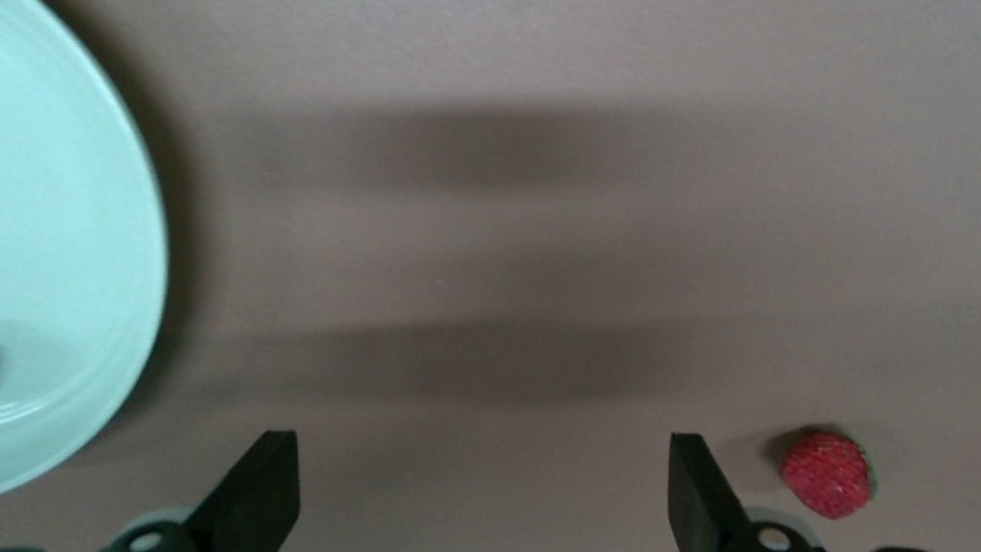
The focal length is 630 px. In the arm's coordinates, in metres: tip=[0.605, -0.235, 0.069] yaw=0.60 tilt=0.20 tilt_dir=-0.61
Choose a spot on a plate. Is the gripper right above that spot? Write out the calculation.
Plate: at (82, 202)
Going straight down, the gripper lands at: (483, 320)
Offset right in the picture ≈ -0.131 m
Offset up in the picture ≈ 0.053 m
Picture right, in the arm's axes = (cos(yaw), sin(yaw)) = (cos(0.60), sin(0.60)) = (0.825, 0.565)
Picture up, in the arm's axes = (-sin(yaw), cos(yaw)) = (-0.565, 0.825)
Move = offset right · picture right + offset up · picture up = -0.131 · (0.825, 0.565) + 0.053 · (-0.565, 0.825) = (-0.138, -0.030) m
Target = tip + move = (0.605, -0.235) + (-0.138, -0.030) = (0.467, -0.265) m
Length of the move = √((-0.138)² + (-0.030)²) = 0.141 m
Lined up (within 0.02 m)? 0.141 ≥ 0.02, so no
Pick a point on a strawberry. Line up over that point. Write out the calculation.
Strawberry: at (829, 473)
Going straight down, the gripper lands at: (483, 320)
Offset right in the picture ≈ 0.130 m
Offset up in the picture ≈ -0.060 m
Picture right, in the arm's axes = (cos(yaw), sin(yaw)) = (cos(0.60), sin(0.60)) = (0.825, 0.565)
Picture up, in the arm's axes = (-sin(yaw), cos(yaw)) = (-0.565, 0.825)
Move = offset right · picture right + offset up · picture up = 0.130 · (0.825, 0.565) + (-0.060) · (-0.565, 0.825) = (0.141, 0.024) m
Target = tip + move = (0.605, -0.235) + (0.141, 0.024) = (0.746, -0.211) m
Length of the move = √(0.141² + 0.024²) = 0.143 m
Already lined up (within 0.02 m)? 0.143 ≥ 0.02, so no
